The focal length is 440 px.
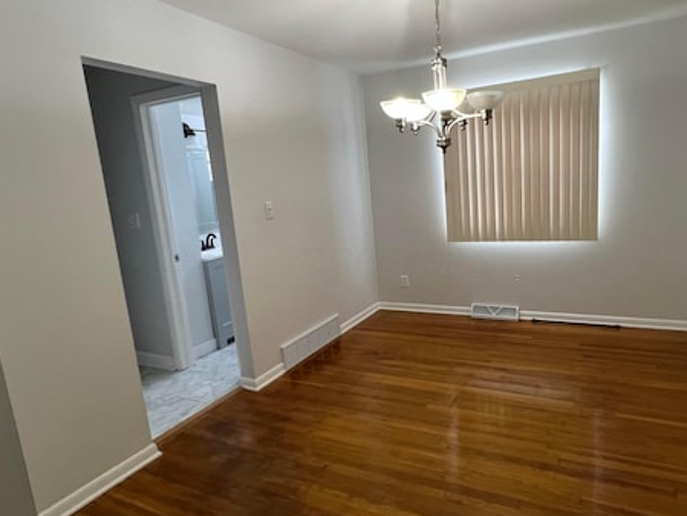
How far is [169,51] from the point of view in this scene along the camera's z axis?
8.69 feet

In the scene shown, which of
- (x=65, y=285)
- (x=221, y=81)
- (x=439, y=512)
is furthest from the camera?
(x=221, y=81)

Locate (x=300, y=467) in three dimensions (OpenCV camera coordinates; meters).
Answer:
(-0.21, 1.09, 2.31)

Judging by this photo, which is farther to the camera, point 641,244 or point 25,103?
point 641,244

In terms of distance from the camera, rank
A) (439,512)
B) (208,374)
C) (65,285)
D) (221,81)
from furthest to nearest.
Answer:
(208,374) → (221,81) → (65,285) → (439,512)

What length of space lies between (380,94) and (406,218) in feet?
4.17

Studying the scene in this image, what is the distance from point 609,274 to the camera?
3.57 metres

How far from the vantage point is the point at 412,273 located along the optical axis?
4.58 meters

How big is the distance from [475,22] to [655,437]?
2.84 meters

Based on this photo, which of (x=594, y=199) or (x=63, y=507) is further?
(x=594, y=199)

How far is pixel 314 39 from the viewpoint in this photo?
3.26 metres

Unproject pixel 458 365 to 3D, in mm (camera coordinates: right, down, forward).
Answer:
(894, 821, 3249)

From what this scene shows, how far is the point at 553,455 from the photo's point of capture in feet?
6.90

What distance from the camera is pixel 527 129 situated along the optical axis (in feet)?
12.0

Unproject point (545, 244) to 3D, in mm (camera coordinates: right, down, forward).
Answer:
(1871, -127, 3805)

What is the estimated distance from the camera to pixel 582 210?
353 cm

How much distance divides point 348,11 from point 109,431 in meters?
2.73

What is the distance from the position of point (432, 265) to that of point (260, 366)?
2027 mm

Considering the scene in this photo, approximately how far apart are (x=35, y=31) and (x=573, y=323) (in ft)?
13.6

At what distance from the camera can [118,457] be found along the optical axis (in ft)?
7.99

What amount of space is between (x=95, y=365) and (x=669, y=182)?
4089 millimetres

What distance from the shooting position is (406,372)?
3246 mm
